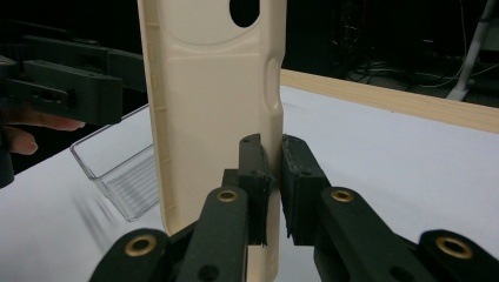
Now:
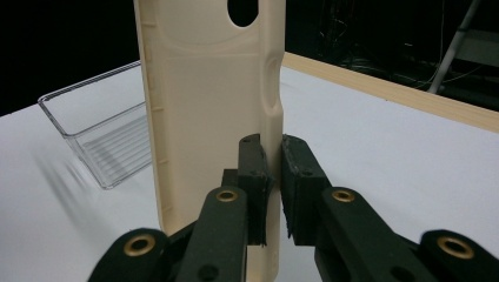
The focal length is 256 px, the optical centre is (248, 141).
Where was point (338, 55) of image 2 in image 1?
[354, 61]
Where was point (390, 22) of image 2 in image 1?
[404, 22]
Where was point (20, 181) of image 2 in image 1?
[60, 218]
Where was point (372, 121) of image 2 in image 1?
[378, 135]
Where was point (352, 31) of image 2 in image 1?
[366, 35]
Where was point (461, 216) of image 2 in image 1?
[473, 230]
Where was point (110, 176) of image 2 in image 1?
[133, 209]
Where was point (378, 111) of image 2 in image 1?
[384, 123]
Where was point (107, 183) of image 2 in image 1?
[131, 216]
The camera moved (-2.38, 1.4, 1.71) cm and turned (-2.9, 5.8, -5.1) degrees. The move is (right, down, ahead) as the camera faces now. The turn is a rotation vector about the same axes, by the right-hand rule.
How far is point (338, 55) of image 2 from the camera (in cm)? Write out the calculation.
Same point in image 1: (354, 61)
Lens distortion: small
Corrected for the turn = (354, 61) rotated by (2.9, -5.8, 5.1) degrees = (333, 58)
Disparity in x = 333 − 338 = -5 px, too small to triangulate
Depth by eye ≈ 177.8 cm
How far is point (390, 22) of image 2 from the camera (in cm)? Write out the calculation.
Same point in image 1: (404, 22)
Lens distortion: small
Corrected for the turn = (404, 22) rotated by (2.9, -5.8, 5.1) degrees = (383, 26)
Disparity in x = 383 − 390 = -7 px, too small to triangulate
Depth by eye ≈ 147.2 cm
